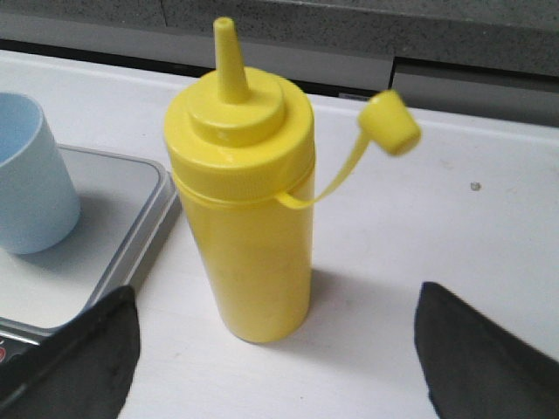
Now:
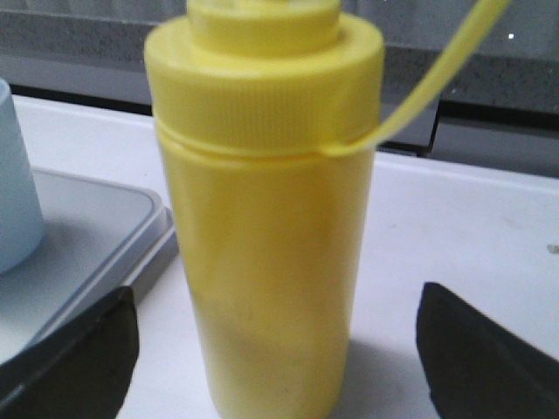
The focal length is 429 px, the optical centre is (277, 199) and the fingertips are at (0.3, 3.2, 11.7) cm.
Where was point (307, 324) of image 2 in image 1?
[279, 280]
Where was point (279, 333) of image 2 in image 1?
[261, 287]
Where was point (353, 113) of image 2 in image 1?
[297, 170]
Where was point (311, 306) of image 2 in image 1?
[280, 270]
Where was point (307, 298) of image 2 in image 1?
[277, 267]
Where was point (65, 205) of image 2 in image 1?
[91, 178]
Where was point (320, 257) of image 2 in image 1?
[284, 246]
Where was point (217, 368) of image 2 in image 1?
[222, 303]
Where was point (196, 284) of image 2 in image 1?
[206, 257]
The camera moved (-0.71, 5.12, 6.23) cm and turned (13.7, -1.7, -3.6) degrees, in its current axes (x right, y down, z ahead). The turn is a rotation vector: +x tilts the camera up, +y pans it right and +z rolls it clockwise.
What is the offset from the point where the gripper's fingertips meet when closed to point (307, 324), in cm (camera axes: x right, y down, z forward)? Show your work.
Match in image 1: (279, 280)
Lens distortion: small
With the camera's turn undone = (279, 280) rotated by (-13.7, 1.7, 3.6) degrees = (284, 394)
Parallax in y = 394 - 324 = 70 px
Pixels from centre = 394 - 199 = 195 px
Depth = (focal length * move down - pixels from centre * move ahead) / parallax = (429 * 5.12 - 195 * 6.23) / 70 = (2196.48 - 1214.85) / 70 = 981.63 / 70 = 14.0 cm
Right of the camera = (x - centre x) * depth / focal length = (307 - 277) * 14.0 / 429 = 1.0 cm
Down from the camera = (y - centre y) * depth / focal length = (324 - 199) * 14.0 / 429 = 4.1 cm
Offset = (right, down, depth) - fingertips = (1.0, 4.1, 14.0) - (0.3, 3.2, 11.7) = (0.7, 0.9, 2.3) cm
Between the fingers? no
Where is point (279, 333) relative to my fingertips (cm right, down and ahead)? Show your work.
Match in image 1: (261, 287)
Lens distortion: small
With the camera's turn undone = (261, 287) rotated by (-13.7, 1.7, 3.6) degrees = (264, 401)
Parallax in y = 401 - 333 = 68 px
Pixels from centre = 401 - 199 = 202 px
Depth = (focal length * move down - pixels from centre * move ahead) / parallax = (429 * 5.12 - 202 * 6.23) / 68 = (2196.48 - 1258.46) / 68 = 938.02 / 68 = 13.8 cm
Right of the camera = (x - centre x) * depth / focal length = (279 - 277) * 13.8 / 429 = 0.1 cm
Down from the camera = (y - centre y) * depth / focal length = (333 - 199) * 13.8 / 429 = 4.3 cm
Offset = (right, down, depth) - fingertips = (0.1, 4.3, 13.8) - (0.3, 3.2, 11.7) = (-0.2, 1.1, 2.1) cm
Between the fingers? no
